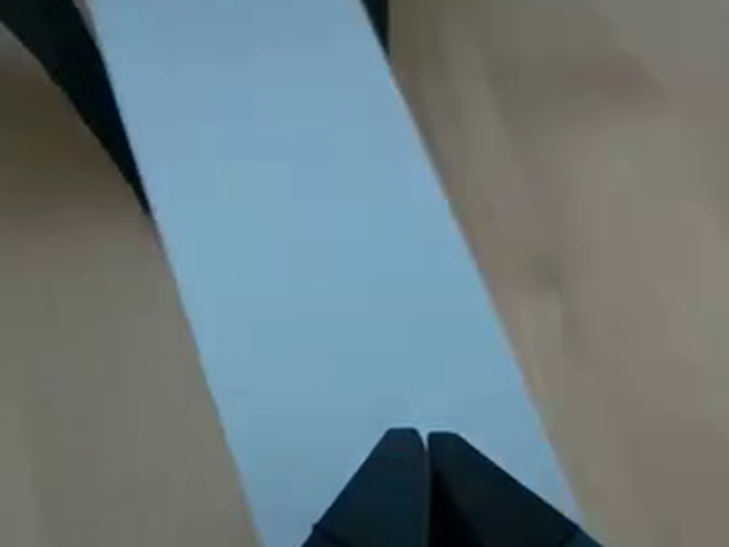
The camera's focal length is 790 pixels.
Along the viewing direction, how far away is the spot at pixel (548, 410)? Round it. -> 19 cm.
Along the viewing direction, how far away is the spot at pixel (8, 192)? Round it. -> 20 cm.
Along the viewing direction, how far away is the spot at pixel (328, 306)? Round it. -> 15 cm.
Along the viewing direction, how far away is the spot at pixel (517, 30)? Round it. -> 23 cm.
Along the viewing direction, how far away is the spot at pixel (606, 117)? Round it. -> 22 cm.
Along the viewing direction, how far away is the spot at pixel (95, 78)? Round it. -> 17 cm.
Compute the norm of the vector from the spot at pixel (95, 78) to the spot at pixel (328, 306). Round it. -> 7 cm.
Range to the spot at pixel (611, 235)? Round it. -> 21 cm.
